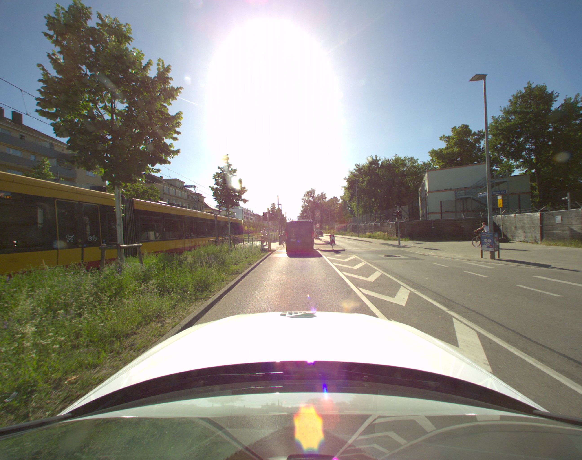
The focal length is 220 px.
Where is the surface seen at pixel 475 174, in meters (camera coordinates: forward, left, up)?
(26.56, -22.01, 6.57)

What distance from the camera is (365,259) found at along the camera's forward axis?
10687 mm

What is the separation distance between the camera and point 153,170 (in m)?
5.66

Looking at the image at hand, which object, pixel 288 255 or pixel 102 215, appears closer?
pixel 102 215

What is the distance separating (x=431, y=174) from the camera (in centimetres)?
2863

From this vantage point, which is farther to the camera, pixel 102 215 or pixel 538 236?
pixel 538 236

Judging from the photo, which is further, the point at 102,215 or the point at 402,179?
the point at 402,179

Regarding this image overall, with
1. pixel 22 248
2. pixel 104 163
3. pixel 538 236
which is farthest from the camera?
pixel 538 236

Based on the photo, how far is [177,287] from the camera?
537 cm

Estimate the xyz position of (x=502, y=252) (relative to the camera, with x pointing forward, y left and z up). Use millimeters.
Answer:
(11592, -11051, -1268)

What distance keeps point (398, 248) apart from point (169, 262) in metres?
15.2

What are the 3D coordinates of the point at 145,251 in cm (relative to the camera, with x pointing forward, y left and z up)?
(1075, 739, -108)

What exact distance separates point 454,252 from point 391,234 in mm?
14037

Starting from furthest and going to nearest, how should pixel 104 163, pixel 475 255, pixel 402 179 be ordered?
pixel 402 179, pixel 475 255, pixel 104 163

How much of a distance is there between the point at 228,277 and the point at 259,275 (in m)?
1.08

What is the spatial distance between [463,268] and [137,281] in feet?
33.6

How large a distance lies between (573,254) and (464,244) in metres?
6.20

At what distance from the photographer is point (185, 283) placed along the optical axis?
5187 mm

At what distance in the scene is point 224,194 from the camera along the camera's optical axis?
13.3m

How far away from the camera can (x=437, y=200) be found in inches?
1116

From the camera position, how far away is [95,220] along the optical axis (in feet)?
28.1

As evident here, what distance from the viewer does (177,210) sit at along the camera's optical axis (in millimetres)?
14113

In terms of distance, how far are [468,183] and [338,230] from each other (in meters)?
34.0
